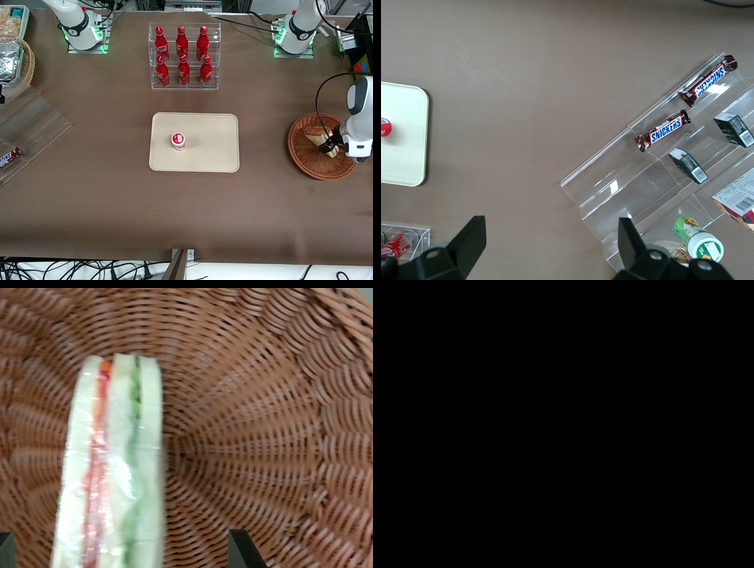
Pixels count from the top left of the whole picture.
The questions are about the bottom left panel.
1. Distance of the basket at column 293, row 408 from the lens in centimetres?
23.9 cm
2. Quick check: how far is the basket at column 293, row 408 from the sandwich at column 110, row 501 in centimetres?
13.1 cm
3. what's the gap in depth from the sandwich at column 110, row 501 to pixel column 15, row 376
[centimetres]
7.1 cm
